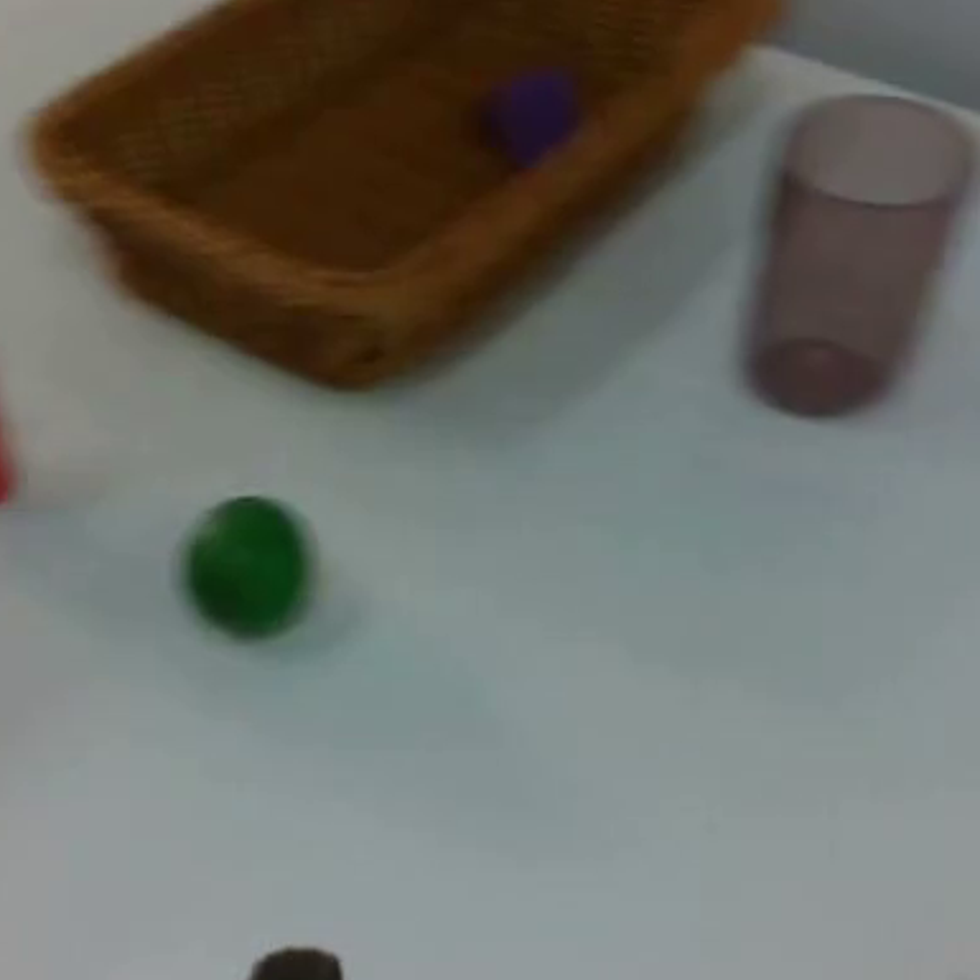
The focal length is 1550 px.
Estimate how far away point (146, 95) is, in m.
0.656
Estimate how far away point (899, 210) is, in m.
0.506
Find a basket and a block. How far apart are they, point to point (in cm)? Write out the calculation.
Basket: pixel (316, 291), depth ≈ 54.4 cm
Block: pixel (535, 108), depth ≈ 68.7 cm
Offset in the image plane ≈ 14.3 cm
Depth offset = 68.7 - 54.4 = 14.3 cm
Straight-line distance = √(offset in the image plane² + depth offset²) = √(14.3² + 14.3²) = 20.2 cm
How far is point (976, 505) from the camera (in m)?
0.554
